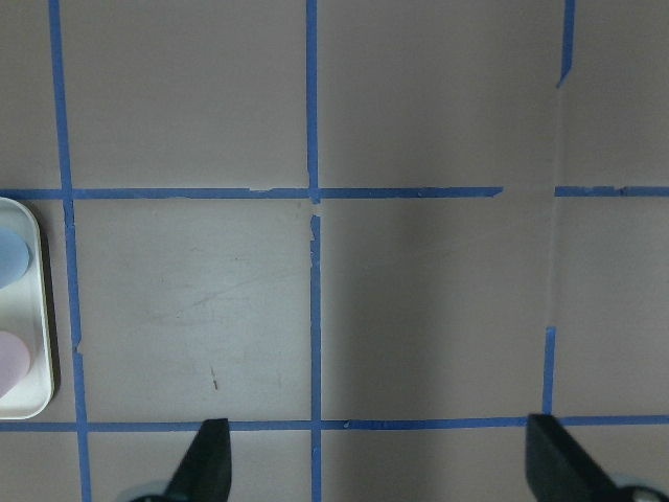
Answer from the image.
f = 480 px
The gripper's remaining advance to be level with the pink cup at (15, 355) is 29 cm.
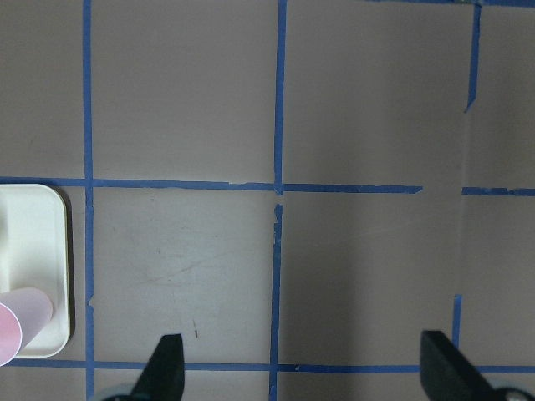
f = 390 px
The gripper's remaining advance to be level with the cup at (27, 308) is 27 cm.
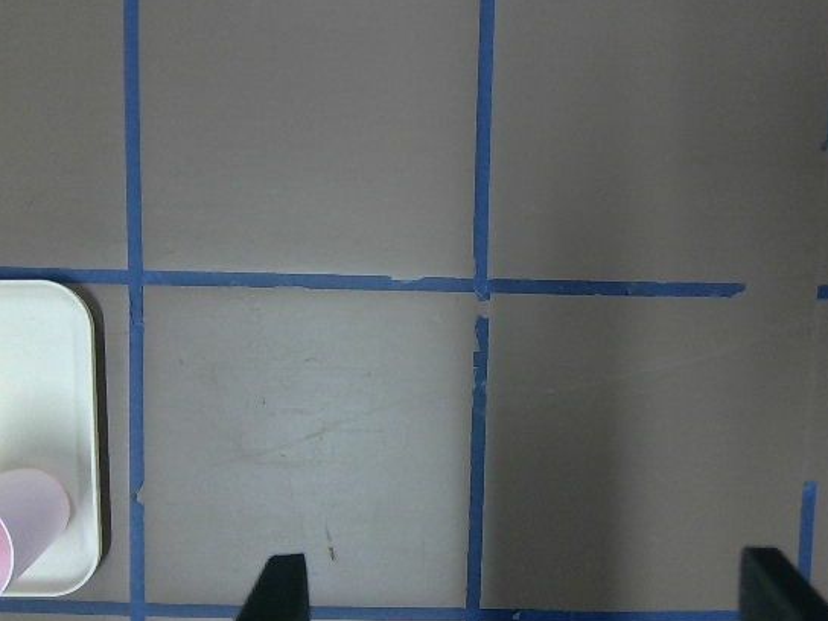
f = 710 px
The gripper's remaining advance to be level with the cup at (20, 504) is 27 cm.
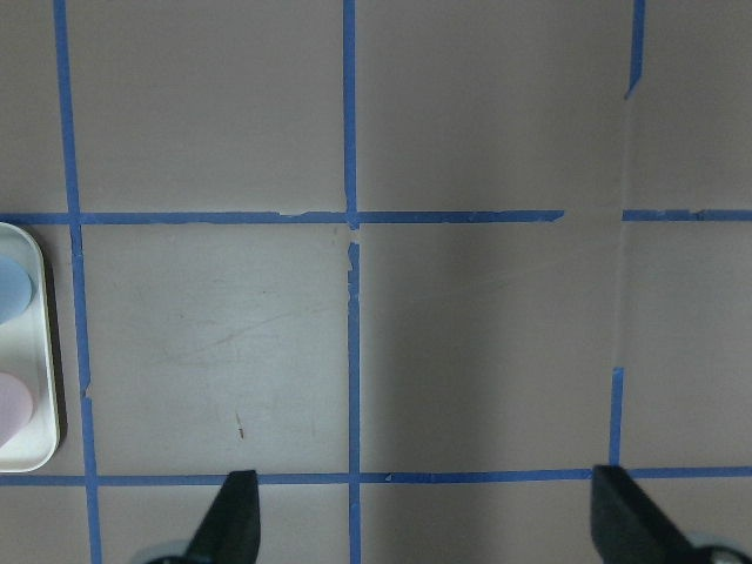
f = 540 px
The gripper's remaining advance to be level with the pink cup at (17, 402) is 29 cm.
